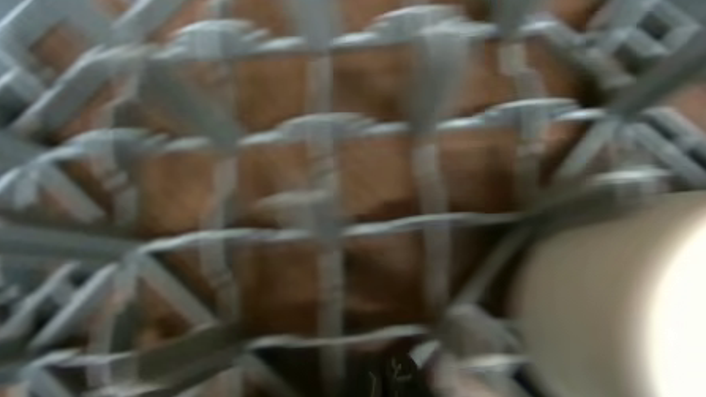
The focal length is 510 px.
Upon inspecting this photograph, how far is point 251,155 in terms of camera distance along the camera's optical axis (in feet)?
0.66

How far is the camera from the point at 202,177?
0.20 meters

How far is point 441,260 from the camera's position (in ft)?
0.62

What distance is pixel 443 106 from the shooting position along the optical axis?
197mm

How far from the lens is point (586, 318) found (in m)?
0.13

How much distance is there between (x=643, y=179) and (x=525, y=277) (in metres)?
0.06

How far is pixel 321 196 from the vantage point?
192 mm

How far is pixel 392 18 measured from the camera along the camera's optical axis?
184mm

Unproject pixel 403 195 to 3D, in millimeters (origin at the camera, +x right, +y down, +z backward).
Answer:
(20, -1, -201)

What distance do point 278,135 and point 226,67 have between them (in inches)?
1.33

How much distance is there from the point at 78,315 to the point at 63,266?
1.9 centimetres

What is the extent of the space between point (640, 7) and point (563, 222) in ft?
0.31

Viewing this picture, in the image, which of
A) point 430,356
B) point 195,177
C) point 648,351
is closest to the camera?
point 648,351

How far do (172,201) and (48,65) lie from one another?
7.2 centimetres

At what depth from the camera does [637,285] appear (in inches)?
4.56

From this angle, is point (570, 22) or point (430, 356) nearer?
point (430, 356)

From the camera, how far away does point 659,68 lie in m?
0.15

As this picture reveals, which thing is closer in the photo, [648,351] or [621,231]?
[648,351]

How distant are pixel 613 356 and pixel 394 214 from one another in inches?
3.86

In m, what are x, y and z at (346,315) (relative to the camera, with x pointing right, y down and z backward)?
(-0.002, 0.043, -0.191)

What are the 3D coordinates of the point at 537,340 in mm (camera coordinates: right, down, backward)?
(61, 47, -164)

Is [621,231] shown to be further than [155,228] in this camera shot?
No

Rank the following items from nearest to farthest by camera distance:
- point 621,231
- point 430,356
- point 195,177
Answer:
1. point 621,231
2. point 430,356
3. point 195,177
